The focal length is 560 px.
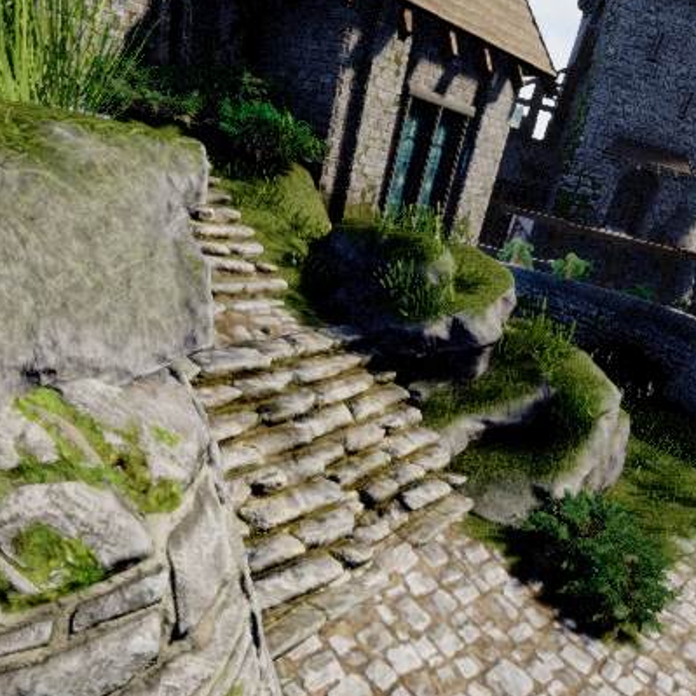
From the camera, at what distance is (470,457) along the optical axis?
821cm

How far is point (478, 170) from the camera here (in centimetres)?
1491

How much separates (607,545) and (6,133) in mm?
7557

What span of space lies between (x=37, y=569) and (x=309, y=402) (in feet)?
17.9

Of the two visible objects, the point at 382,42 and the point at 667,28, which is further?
the point at 667,28

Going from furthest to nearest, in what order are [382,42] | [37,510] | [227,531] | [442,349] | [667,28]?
[667,28] > [382,42] > [442,349] > [227,531] > [37,510]

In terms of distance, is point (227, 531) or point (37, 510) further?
point (227, 531)

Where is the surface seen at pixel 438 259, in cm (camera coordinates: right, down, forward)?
(146, -137, 893)

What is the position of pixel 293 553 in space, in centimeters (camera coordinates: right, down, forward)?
(-54, 211, 554)

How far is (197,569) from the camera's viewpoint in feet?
6.63

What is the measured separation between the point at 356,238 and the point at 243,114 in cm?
355

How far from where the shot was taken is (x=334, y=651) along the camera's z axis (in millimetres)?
5075

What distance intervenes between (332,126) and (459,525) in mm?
8489

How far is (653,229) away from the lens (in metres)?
37.8

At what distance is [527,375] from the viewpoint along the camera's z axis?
8936 mm

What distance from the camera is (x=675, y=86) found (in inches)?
1381

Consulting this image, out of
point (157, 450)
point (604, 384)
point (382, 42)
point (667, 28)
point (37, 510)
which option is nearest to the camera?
point (37, 510)

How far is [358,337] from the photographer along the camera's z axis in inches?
333

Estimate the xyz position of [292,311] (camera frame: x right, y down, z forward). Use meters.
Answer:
(-0.84, -0.52, 8.80)

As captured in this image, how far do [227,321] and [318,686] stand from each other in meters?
4.72

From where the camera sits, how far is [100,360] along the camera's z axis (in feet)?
5.89

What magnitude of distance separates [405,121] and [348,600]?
10.7 m

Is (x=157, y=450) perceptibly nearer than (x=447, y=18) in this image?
Yes
